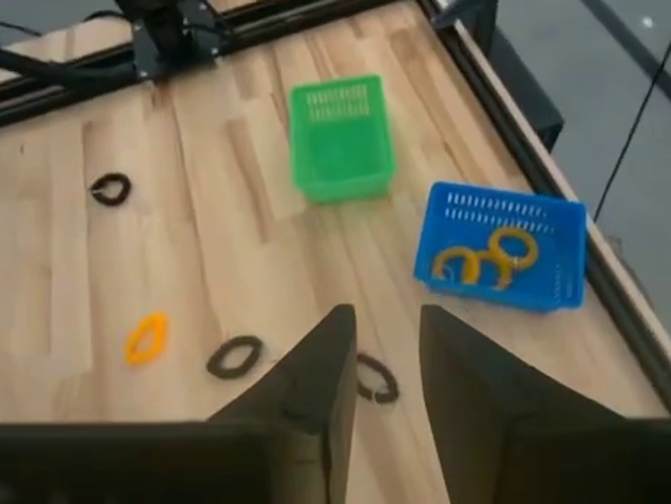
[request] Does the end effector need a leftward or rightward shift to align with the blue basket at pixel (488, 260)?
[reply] Looks like right.
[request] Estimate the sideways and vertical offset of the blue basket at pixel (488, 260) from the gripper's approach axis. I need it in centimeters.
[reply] You'd move 14.3 cm to the right and 13.8 cm down.
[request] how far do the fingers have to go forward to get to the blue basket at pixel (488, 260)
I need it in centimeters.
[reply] Estimated 37.2 cm.
